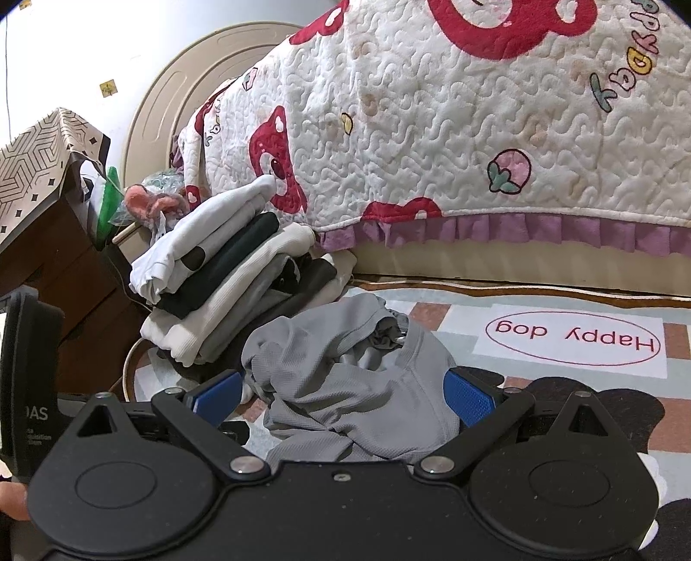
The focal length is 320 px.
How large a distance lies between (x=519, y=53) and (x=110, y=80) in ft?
4.904

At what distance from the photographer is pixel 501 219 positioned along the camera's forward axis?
1.422ft

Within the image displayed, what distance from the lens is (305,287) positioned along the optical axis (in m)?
0.618

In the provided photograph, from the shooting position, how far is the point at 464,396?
0.355 feet

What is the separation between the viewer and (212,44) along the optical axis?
1.095 metres

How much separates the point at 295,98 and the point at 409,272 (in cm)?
41.7

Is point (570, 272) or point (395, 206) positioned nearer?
point (570, 272)

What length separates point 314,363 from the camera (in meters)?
0.420

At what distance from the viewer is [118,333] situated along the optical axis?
2.166 ft

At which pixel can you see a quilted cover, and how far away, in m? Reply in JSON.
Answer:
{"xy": [475, 129], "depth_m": 0.369}

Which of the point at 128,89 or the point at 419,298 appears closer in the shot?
the point at 419,298

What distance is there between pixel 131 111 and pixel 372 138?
1.170 meters

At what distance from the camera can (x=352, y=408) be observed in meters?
0.387

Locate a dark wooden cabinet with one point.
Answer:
(55,275)

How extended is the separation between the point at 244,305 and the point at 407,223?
312 millimetres

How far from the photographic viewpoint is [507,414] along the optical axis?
7.4 centimetres

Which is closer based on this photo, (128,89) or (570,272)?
(570,272)

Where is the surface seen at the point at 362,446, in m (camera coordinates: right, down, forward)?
(0.024, 0.168, 0.342)

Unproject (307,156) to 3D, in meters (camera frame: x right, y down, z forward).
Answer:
(-0.065, -0.274, 0.571)
